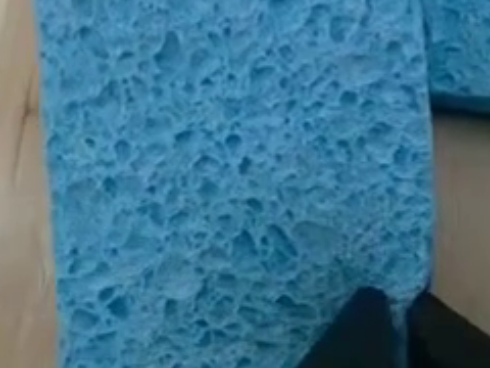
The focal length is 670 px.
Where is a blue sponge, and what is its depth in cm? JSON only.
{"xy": [231, 15], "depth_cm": 10.1}
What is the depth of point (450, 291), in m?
0.111
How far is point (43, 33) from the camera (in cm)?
10.5
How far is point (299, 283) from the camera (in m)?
0.100
